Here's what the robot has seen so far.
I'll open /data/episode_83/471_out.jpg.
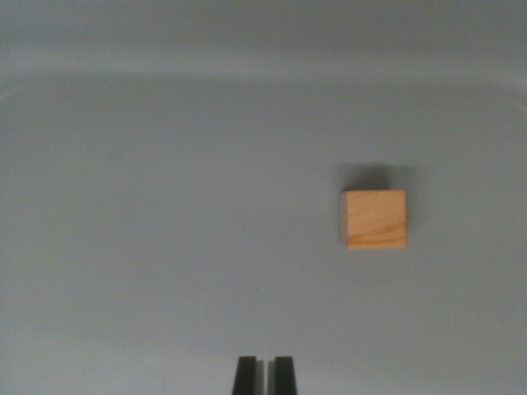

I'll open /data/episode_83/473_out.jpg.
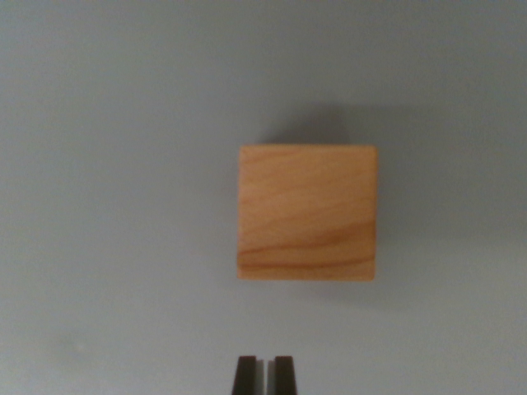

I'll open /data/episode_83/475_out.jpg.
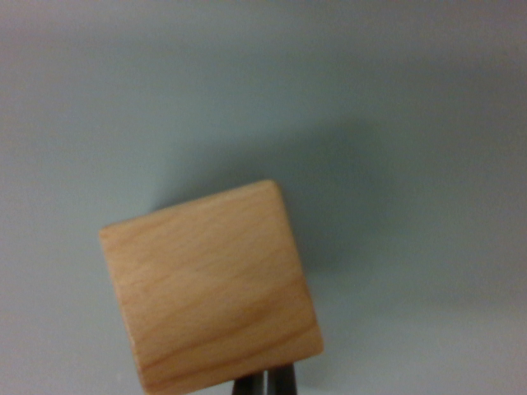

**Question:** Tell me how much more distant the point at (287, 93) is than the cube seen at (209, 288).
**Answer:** Depth difference is 4.2 cm.

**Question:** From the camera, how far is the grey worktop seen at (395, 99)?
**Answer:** 15.9 cm.

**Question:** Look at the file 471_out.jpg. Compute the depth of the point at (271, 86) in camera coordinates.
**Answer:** I'd say 42.2 cm.

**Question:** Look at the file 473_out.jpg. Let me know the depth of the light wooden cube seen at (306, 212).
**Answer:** I'd say 16.0 cm.

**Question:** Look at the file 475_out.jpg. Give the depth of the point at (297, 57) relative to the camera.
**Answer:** I'd say 15.8 cm.

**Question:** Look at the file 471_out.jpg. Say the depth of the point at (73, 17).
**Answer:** Approximately 42.0 cm.

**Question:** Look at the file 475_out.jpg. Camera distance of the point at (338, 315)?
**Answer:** Estimated at 16.3 cm.

